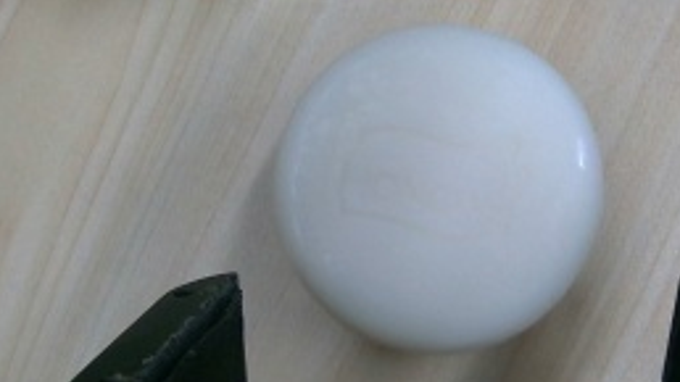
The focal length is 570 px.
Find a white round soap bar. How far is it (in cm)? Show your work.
Location: (441, 185)
Endpoints: (275, 189), (602, 189)
Apparent span = 602 - 275 = 327 px
True span: about 6.2 cm
Depth = focal length * true span / apparent span = 570 * 6.2 / 327 = 10.8 cm
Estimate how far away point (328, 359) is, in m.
0.143
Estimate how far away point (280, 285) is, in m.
0.144
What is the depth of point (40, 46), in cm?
15.0
